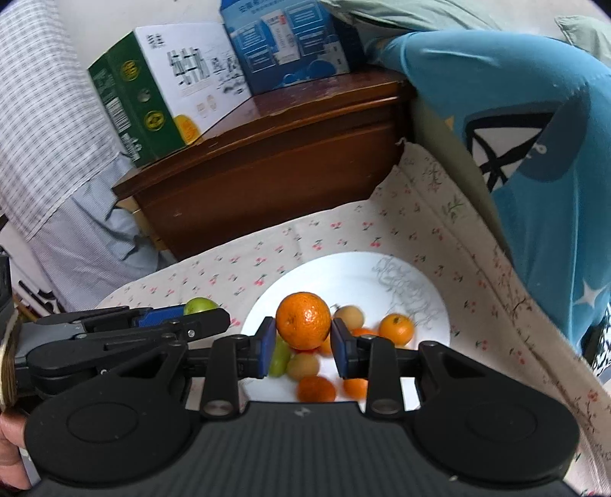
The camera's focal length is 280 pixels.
The distance between the lens and pixel column 270, row 288 is 324 mm.
The Euclidean distance from pixel column 365, row 63 to pixel column 304, row 171 measures 295 mm.
The real-world distance between pixel column 270, row 288 and pixel column 255, row 159 is approximately 185 mm.
Measured in 3D, the distance from pixel column 230, row 111 to pixel column 183, row 366 is 515 mm.
Compared with pixel column 183, row 366, pixel column 230, row 111 is farther from the lens by 399 mm.
Of pixel column 365, row 63 and pixel column 255, row 159, the camera is closer to pixel column 255, row 159.
Relative to the camera, pixel column 434, row 106 sits at a depth of 239 mm.
Pixel column 304, row 171 lies at roughly 395 mm from the camera.
